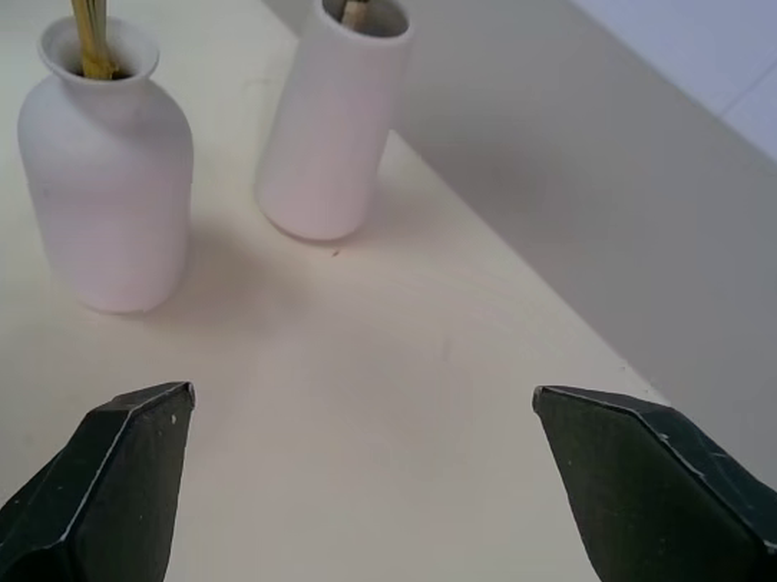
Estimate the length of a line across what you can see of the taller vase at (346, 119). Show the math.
Real span ≈ 7.2 cm
Edges: (280, 101), (389, 131)
Span in pixels = √((389 − 280)² + (131 − 101)²) = 113 px
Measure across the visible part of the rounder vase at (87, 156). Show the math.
Real span ≈ 7.3 cm
Edges: (22, 156), (192, 156)
Span in pixels = 192 − 22 = 170 px
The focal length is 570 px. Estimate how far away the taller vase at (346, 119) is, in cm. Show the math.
Distance = focal length × real span / span in pixels = 570 × 7.2 / 113 = 36.3 cm
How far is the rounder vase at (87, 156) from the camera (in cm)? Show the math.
Distance = focal length × real span / span in pixels = 570 × 7.3 / 170 = 24.5 cm
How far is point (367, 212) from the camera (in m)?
0.434
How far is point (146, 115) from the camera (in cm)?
23.6
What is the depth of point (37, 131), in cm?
23.6
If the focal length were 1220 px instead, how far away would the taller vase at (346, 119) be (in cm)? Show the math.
Distance = focal length × real span / span in pixels = 1220 × 7.2 / 113 = 77.7 cm
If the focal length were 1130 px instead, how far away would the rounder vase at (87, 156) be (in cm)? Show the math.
Distance = focal length × real span / span in pixels = 1130 × 7.3 / 170 = 48.5 cm
